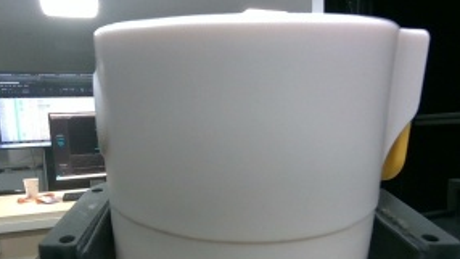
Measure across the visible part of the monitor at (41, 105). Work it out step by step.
True size: about 68.1 cm
Opposite edges: (41, 73), (41, 145)
Size in pixels = 145 - 73 = 72 px
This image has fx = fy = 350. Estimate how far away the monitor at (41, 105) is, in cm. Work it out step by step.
Distance from the camera = focal length * true size / size in pixels = 350 * 68.1 / 72 = 331.0 cm
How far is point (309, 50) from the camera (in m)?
0.053
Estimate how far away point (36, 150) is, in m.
3.457
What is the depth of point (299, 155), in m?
0.058
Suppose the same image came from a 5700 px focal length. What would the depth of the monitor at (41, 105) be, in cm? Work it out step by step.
Distance from the camera = focal length * true size / size in pixels = 5700 * 68.1 / 72 = 5391.2 cm
